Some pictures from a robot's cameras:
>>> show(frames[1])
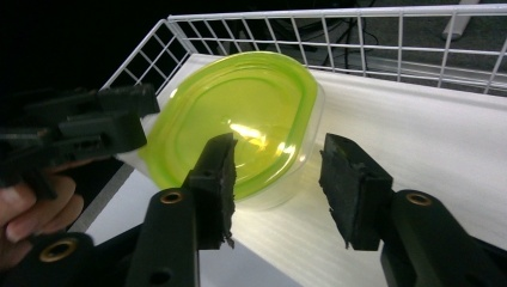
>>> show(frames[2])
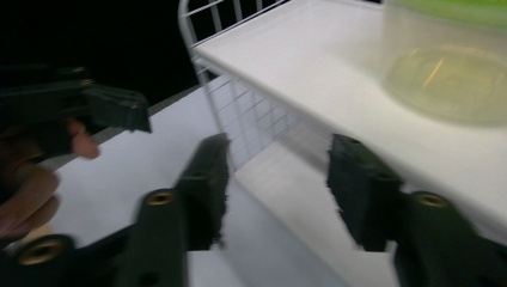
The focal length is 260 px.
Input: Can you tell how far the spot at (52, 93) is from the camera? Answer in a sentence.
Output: That's 0.142 metres.
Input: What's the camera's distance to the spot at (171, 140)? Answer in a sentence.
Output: It's 0.439 metres away.
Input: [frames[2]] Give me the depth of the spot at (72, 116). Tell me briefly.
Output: Close to 0.152 metres.
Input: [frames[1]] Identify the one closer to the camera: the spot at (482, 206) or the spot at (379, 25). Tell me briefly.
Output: The spot at (482, 206), I think.
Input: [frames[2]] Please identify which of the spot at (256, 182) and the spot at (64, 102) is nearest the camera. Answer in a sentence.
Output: The spot at (64, 102) is nearer the lens.
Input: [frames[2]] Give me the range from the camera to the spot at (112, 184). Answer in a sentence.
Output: The spot at (112, 184) sits about 0.393 metres away.
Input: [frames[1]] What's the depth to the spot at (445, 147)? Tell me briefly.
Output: Estimated at 0.152 metres.
